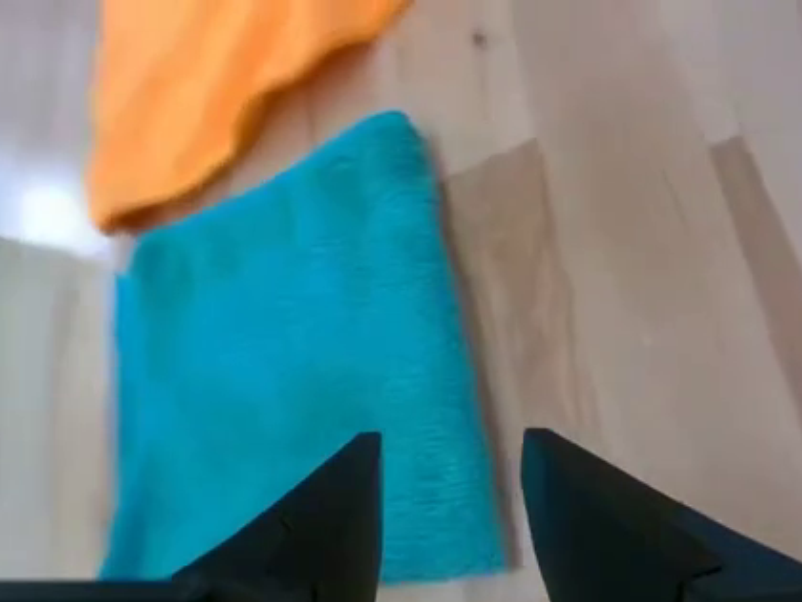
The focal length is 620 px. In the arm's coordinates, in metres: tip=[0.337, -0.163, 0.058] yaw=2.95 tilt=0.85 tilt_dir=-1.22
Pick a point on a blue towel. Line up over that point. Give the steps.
Blue towel: pixel (291, 327)
Spot straight below the gripper: (560, 496)
Error right in the image ≈ -0.085 m
Error up in the image ≈ 0.062 m
Image right, in the arm's axes = (cos(yaw), sin(yaw)) = (cos(2.95), sin(2.95)) = (-0.982, 0.190)
Image up, in the arm's axes = (-sin(yaw), cos(yaw)) = (-0.190, -0.982)
Move = error right * image right + error up * image up = -0.085 * (-0.982, 0.190) + 0.062 * (-0.190, -0.982) = (0.072, -0.077) m
Target = tip + move = (0.337, -0.163) + (0.072, -0.077) = (0.409, -0.240) m
Length of the move = sqrt(0.072^2 + (-0.077)^2) = 0.105 m
Already lined up (within 0.02 m)? 0.105 >= 0.02, so no
